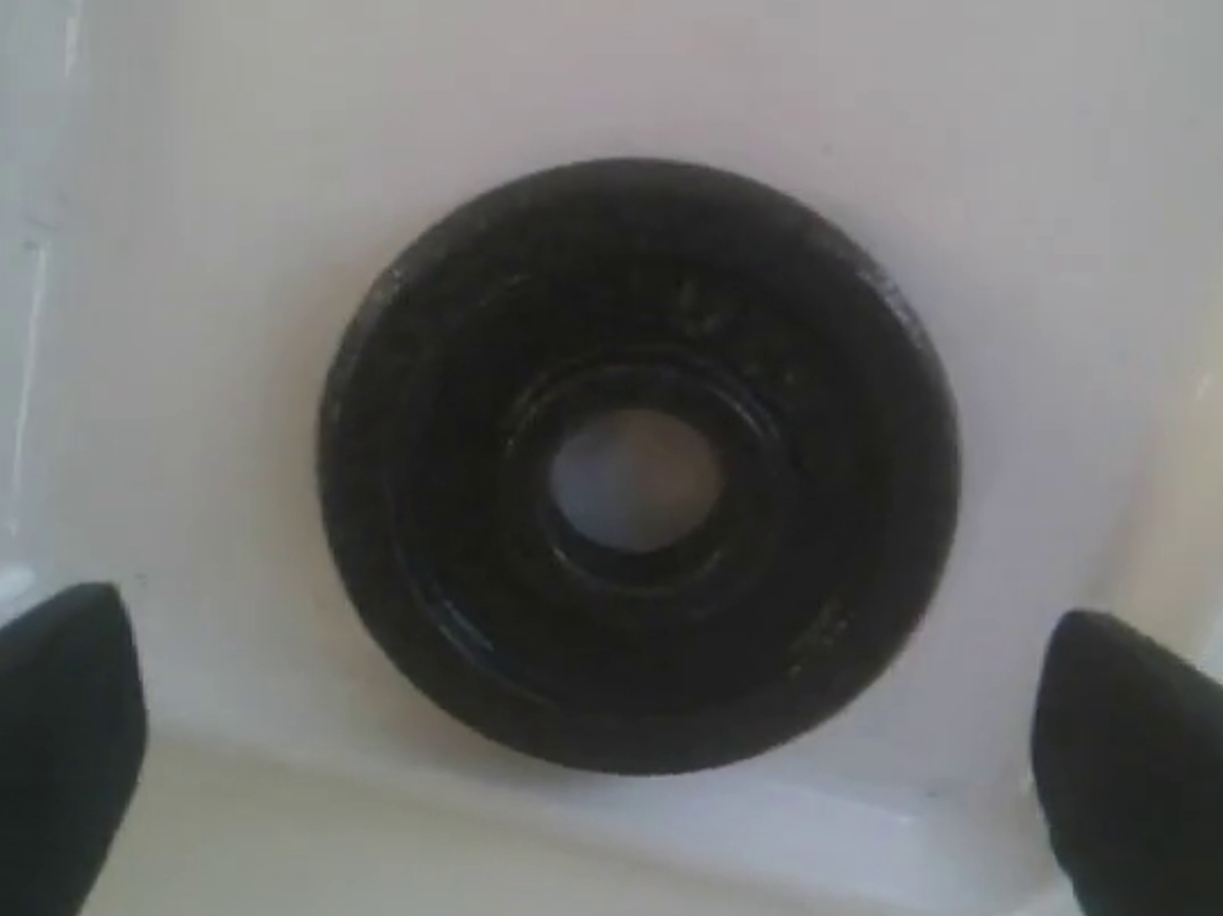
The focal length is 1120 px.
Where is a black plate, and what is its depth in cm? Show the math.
Location: (637, 462)
Edges: (319, 467), (958, 467)
Size in the image = 958 - 319 = 639 px
Actual size ~ 9.4 cm
Distance = focal length * actual size / size in the image = 1120 * 9.4 / 639 = 16.5 cm
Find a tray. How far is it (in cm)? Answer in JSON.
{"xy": [217, 130], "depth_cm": 16.8}
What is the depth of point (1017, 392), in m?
0.176
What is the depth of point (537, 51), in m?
0.165
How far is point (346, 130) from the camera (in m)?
0.168
